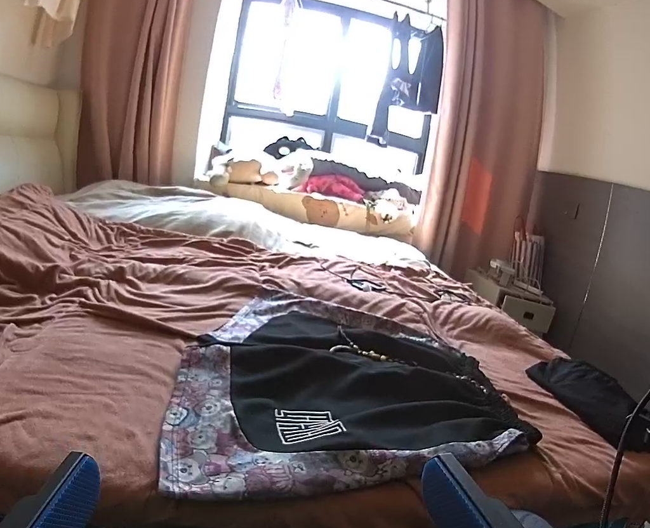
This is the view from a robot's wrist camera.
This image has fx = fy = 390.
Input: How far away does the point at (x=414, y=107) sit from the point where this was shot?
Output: approx. 2389 millimetres
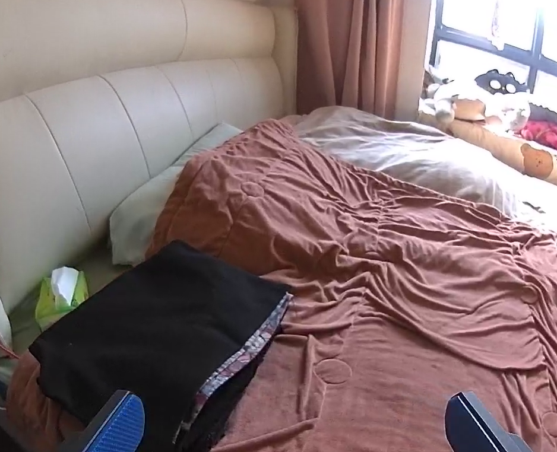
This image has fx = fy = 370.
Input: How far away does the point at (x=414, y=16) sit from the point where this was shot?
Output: approx. 1473 millimetres
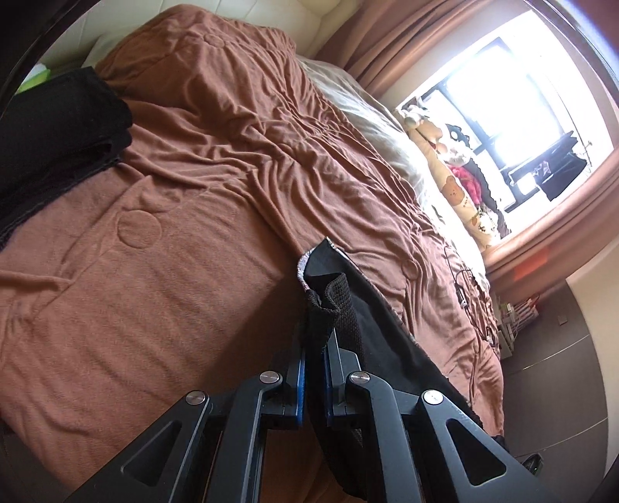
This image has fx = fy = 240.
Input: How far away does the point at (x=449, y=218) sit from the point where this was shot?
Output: approx. 1130 millimetres
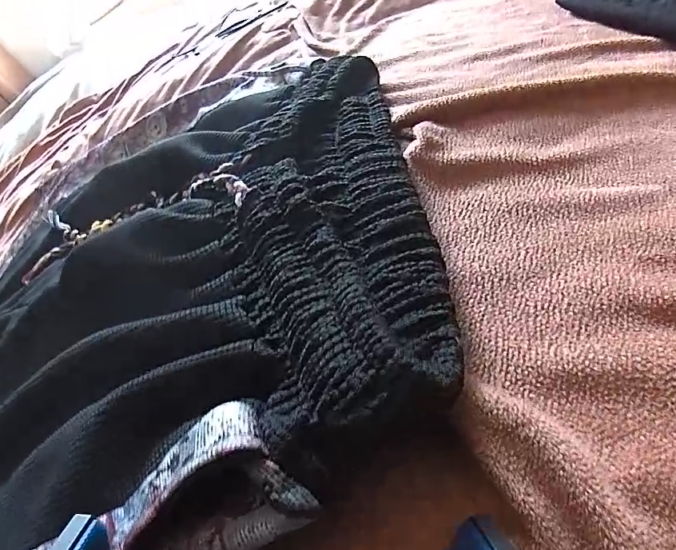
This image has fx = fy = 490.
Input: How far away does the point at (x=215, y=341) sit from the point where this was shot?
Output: approx. 157 millimetres
